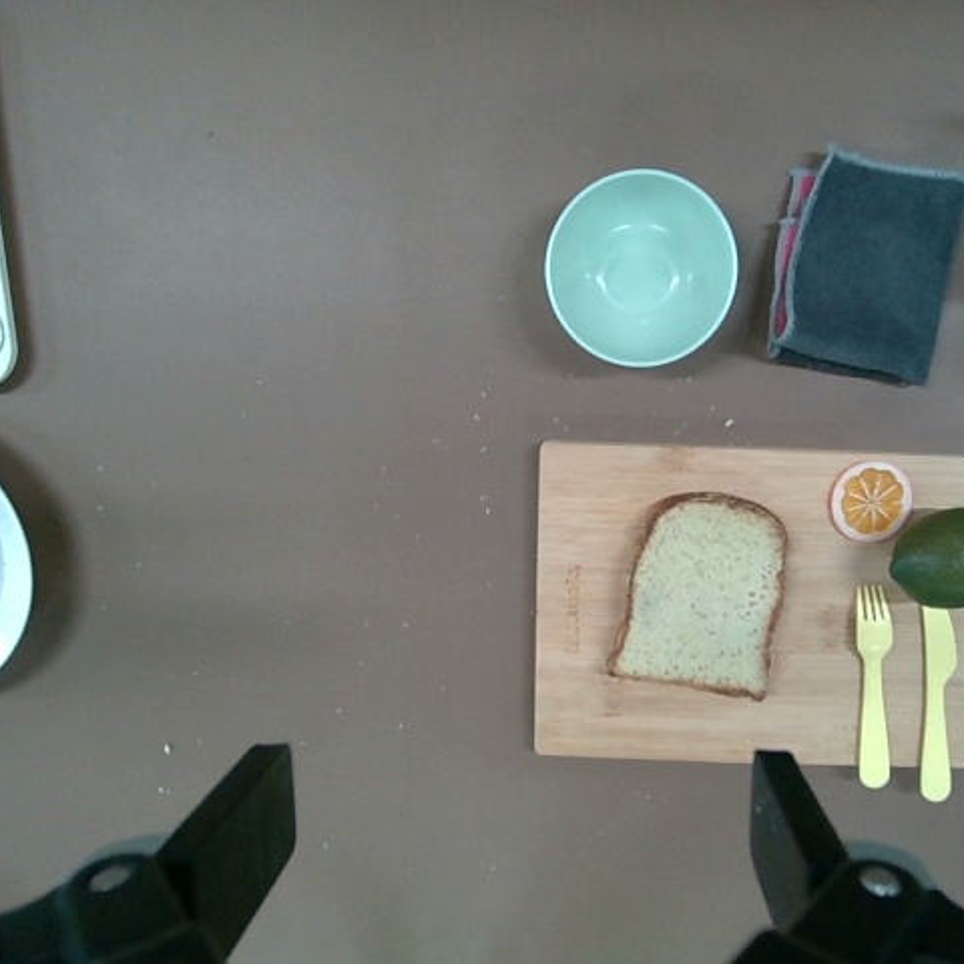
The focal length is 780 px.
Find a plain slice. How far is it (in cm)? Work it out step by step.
Position in the image: (707, 581)
Opposite edges: (685, 686), (720, 494)
Apparent size = √((720 - 685)² + (686 - 494)²) = 195 px
Actual size ≈ 14.2 cm
Depth = focal length · actual size / apparent size = 780 · 14.2 / 195 = 56.8 cm
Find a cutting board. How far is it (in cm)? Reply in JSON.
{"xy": [601, 491], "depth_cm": 55.1}
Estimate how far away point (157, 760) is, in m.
0.613
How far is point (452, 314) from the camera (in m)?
0.546
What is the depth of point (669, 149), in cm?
52.4
